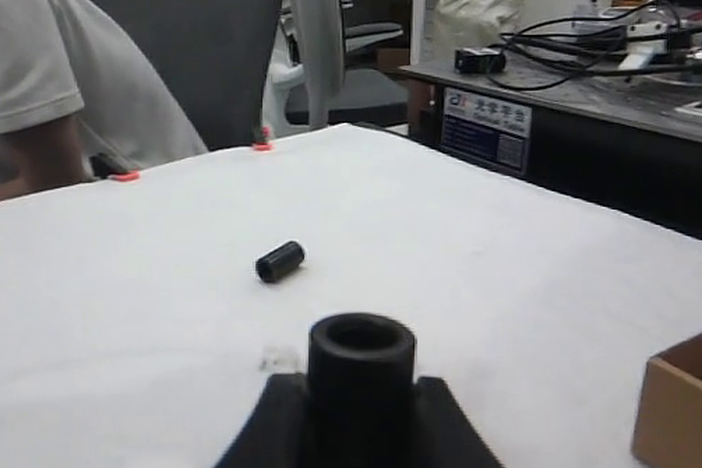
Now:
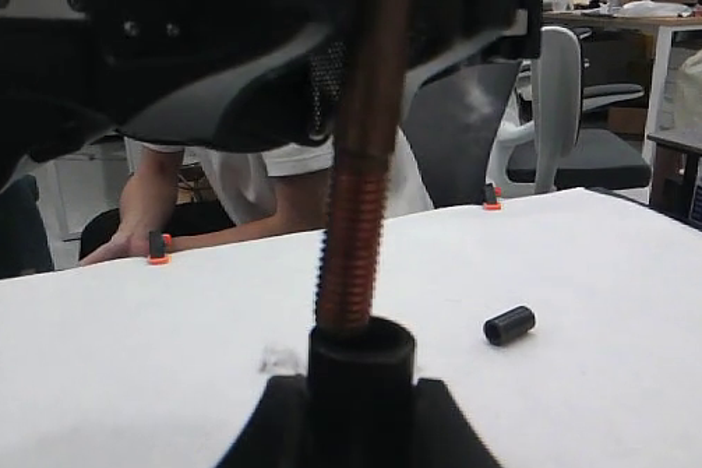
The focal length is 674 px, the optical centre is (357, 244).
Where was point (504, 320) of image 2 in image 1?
[275, 257]
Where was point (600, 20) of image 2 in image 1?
out of view
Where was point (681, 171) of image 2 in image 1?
[432, 102]
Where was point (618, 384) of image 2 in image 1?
[382, 303]
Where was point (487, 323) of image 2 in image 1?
[259, 261]
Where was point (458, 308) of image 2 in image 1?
[230, 251]
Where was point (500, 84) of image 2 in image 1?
[261, 23]
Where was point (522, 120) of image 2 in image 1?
[294, 62]
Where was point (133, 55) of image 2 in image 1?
moved
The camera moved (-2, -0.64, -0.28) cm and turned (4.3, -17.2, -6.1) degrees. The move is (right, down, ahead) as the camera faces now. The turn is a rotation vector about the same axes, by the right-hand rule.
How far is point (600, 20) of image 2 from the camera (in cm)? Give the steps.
Same point in image 1: out of view, so can't triangulate
Depth by eye ≈ 327.5 cm
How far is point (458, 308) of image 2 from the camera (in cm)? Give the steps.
Same point in image 1: (230, 251)
Lens distortion: small
Without the rotation = (230, 251) rotated by (-4.3, 17.2, 6.1) degrees = (431, 299)
Disparity in x = 431 − 458 = -27 px
Pixels from centre = 431 − 357 = 74 px
Depth = (focal length × move right − pixels from centre × move ahead) / disparity = (674 × (-2) − 74 × (-0.28)) / (-27) = (-1348 − (-20.72)) / (-27) = -1327.28 / (-27) = 49.2 cm
